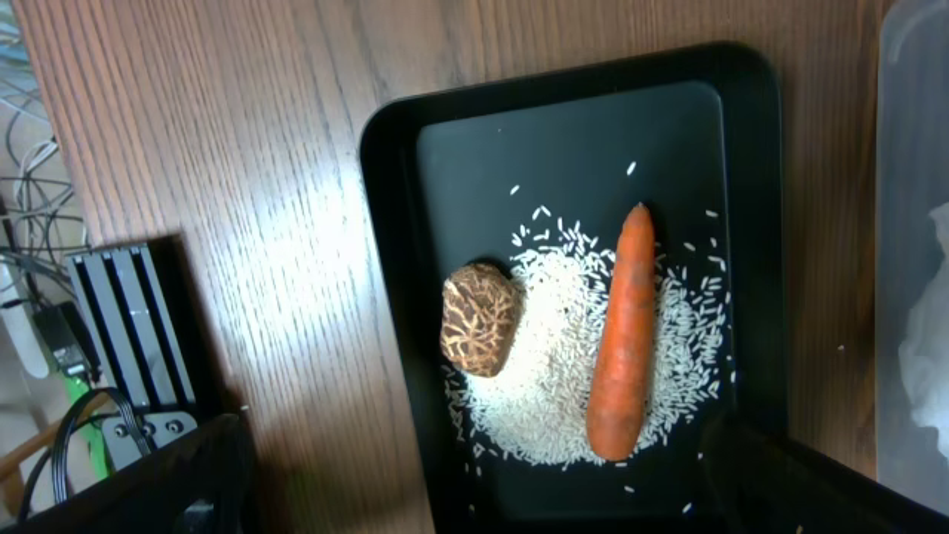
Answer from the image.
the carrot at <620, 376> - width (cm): 2.4
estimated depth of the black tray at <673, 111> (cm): 23.9
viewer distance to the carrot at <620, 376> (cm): 25.1
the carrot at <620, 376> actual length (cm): 13.1
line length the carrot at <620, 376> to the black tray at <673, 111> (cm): 13.7
